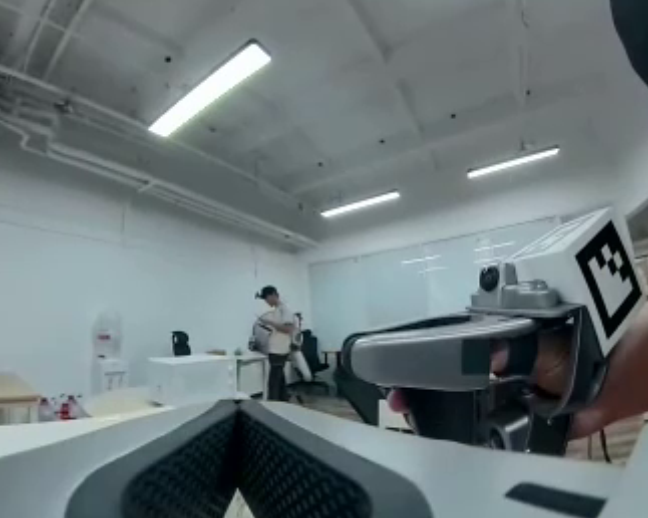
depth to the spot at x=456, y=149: 4.80 meters
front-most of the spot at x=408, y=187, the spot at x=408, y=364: the spot at x=408, y=364
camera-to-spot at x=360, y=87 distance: 3.31 meters
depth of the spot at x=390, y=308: 5.23 meters
